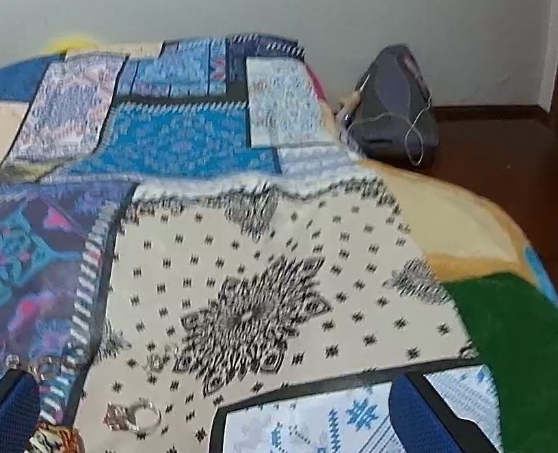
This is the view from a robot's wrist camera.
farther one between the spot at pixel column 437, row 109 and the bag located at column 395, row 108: The spot at pixel column 437, row 109
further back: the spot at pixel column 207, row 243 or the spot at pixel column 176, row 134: The spot at pixel column 176, row 134
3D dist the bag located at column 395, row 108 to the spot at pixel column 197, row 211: 121.8 cm
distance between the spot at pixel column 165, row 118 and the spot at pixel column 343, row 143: 28.0 cm
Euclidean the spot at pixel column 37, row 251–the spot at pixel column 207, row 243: 13.6 cm
